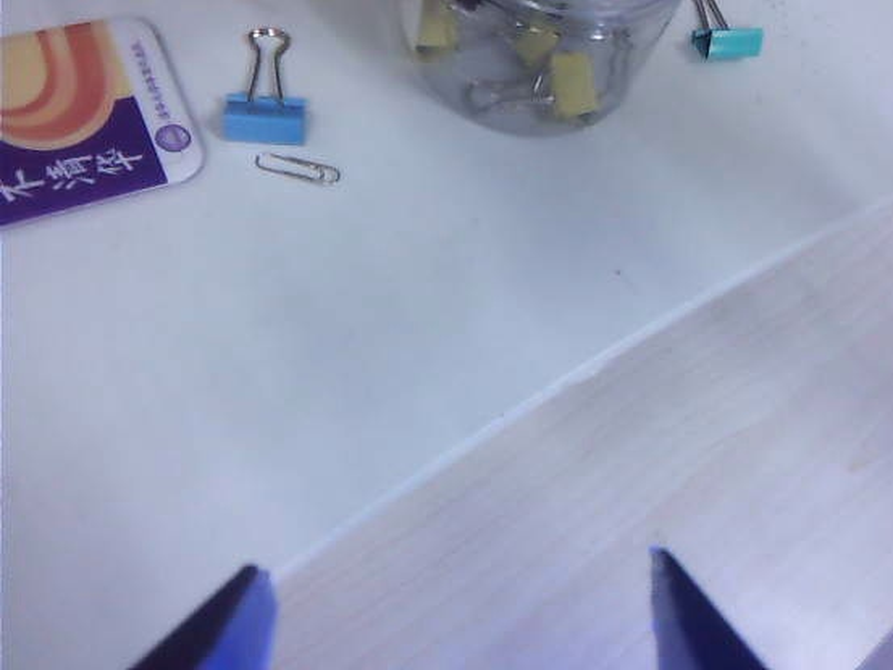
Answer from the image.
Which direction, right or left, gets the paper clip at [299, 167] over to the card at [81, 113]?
left
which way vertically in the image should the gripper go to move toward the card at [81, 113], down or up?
up
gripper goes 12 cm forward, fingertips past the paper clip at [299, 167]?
nope
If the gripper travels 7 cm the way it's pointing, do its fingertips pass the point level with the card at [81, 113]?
nope
